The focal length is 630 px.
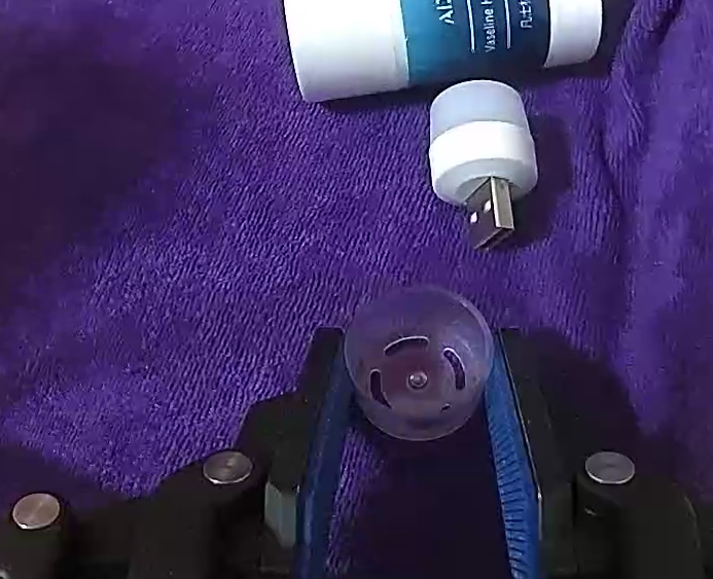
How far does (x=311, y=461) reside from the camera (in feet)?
0.281

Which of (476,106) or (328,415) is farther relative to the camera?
(476,106)

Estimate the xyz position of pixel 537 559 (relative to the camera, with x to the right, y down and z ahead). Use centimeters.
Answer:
(2.1, 3.4, 7.0)

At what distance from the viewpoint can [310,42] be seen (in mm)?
135

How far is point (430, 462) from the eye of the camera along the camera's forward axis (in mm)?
124

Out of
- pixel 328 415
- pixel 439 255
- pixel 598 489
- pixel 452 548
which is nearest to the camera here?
pixel 598 489

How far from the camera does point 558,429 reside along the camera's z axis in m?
0.090

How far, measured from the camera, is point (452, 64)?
13.9 cm

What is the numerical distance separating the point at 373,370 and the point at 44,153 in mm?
117

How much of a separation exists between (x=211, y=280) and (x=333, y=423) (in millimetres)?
60

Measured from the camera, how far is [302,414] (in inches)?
3.77

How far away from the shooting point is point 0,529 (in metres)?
0.070

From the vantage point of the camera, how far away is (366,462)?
0.414 feet

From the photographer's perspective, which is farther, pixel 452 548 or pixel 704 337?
pixel 452 548

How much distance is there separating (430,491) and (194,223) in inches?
3.28

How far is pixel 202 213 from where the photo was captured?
153 mm

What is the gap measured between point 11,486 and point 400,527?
0.090m

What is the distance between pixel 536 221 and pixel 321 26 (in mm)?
66

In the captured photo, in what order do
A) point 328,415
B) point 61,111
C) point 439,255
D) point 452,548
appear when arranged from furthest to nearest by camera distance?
point 61,111 > point 439,255 > point 452,548 > point 328,415

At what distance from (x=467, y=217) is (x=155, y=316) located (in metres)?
0.076

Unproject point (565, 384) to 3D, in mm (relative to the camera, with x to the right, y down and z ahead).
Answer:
(42, 20, 124)

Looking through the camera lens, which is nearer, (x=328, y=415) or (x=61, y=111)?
(x=328, y=415)

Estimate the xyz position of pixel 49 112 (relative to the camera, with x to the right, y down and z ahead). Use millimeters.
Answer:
(-96, -50, 173)
